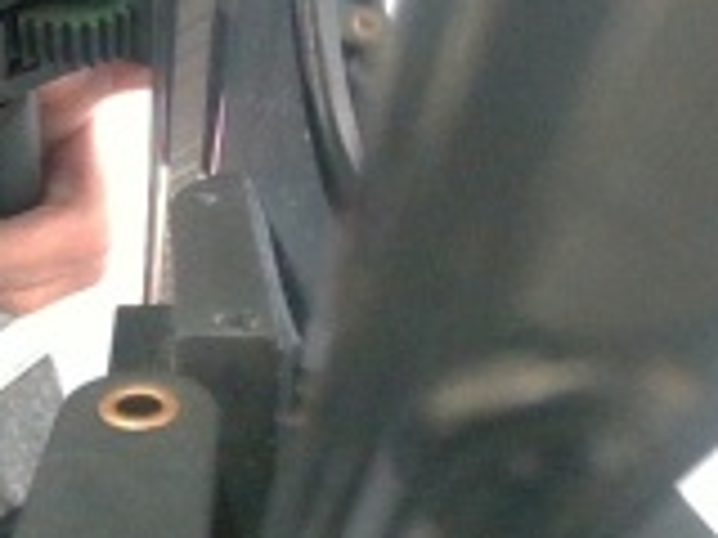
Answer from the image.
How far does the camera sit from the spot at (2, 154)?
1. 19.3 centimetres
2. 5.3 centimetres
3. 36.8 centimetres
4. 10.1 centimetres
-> 1. 19.3 centimetres
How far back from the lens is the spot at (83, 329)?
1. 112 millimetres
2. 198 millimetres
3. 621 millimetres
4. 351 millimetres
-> 4. 351 millimetres
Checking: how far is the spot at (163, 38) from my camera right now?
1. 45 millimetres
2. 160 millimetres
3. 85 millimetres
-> 2. 160 millimetres
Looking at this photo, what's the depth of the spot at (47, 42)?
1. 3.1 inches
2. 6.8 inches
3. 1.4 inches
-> 2. 6.8 inches
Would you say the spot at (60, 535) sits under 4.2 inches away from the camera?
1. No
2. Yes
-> 2. Yes
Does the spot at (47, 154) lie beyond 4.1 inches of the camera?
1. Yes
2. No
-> 1. Yes
